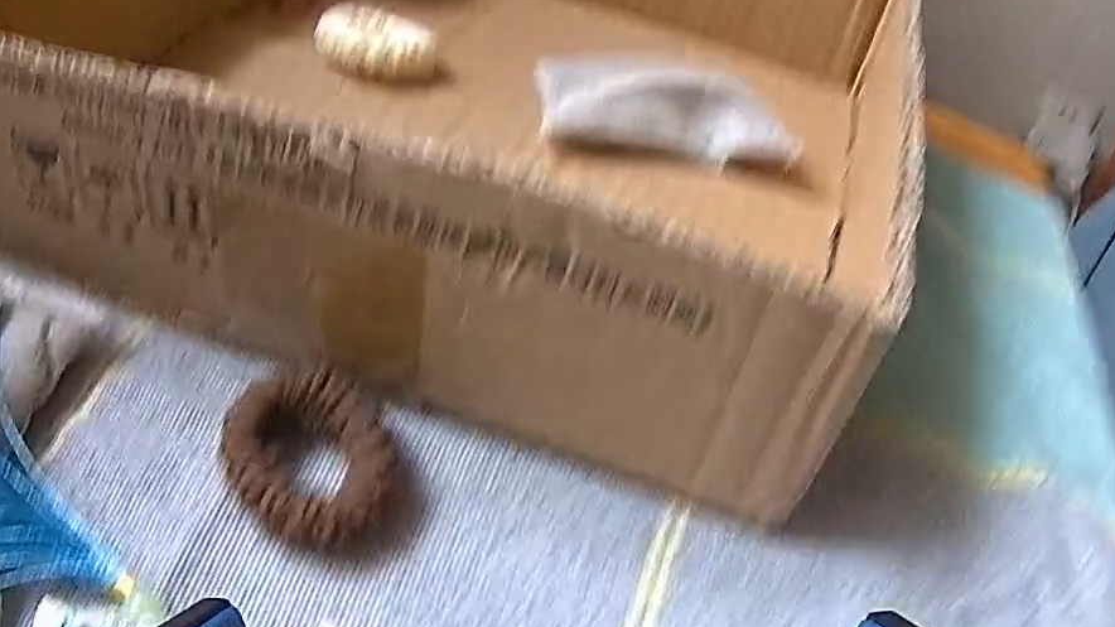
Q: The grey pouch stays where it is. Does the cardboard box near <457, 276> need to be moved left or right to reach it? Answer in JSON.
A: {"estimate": "right"}
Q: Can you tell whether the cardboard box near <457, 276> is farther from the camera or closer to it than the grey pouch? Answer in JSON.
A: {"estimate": "closer"}
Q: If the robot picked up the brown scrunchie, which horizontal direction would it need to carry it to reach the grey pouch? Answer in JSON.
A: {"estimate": "right"}
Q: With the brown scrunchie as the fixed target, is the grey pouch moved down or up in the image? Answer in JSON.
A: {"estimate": "down"}
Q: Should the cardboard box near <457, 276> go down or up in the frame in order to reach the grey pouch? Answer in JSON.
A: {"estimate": "up"}
